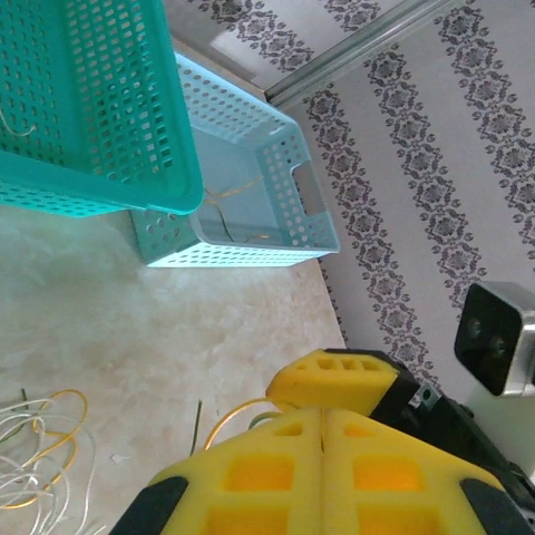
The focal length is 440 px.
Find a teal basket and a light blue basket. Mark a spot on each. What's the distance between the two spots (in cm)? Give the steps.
Teal basket: at (79, 71), depth: about 39.7 cm
Light blue basket: at (249, 144), depth: about 64.8 cm
Difference in the image plane: about 11.6 cm
Depth difference = 64.8 - 39.7 = 25.1 cm
Straight-line distance = sqrt(difference in the image plane^2 + depth difference^2) = sqrt(11.6^2 + 25.1^2) = 27.7 cm
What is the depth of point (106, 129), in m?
0.379
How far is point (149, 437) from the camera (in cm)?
35.6
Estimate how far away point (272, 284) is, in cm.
59.3
